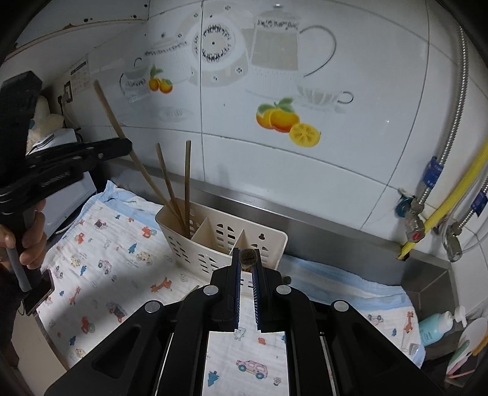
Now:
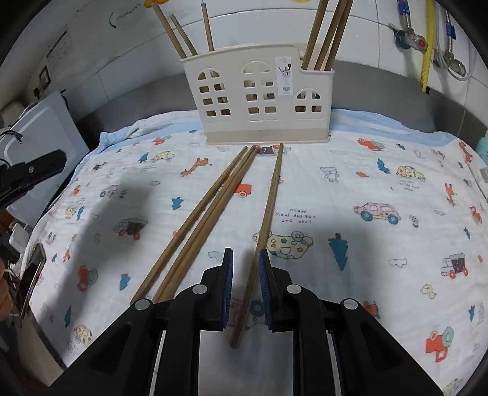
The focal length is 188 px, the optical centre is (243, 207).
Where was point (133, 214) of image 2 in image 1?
[119, 301]
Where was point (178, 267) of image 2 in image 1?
hidden
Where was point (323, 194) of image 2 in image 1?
[224, 346]
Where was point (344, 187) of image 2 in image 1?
[241, 346]
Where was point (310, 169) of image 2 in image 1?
hidden
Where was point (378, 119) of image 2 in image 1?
[333, 273]
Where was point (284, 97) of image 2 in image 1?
hidden
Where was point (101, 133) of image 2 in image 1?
[108, 181]
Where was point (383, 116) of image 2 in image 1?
[342, 270]
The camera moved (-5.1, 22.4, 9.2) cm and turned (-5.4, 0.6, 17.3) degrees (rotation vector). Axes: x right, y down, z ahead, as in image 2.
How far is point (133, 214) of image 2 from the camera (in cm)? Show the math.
Same point in image 1: (119, 301)
Lens distortion: too large to triangulate
Depth by eye: about 20.8 cm
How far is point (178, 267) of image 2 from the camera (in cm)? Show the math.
Same point in image 1: hidden, so can't triangulate
Depth by eye: about 15.3 cm
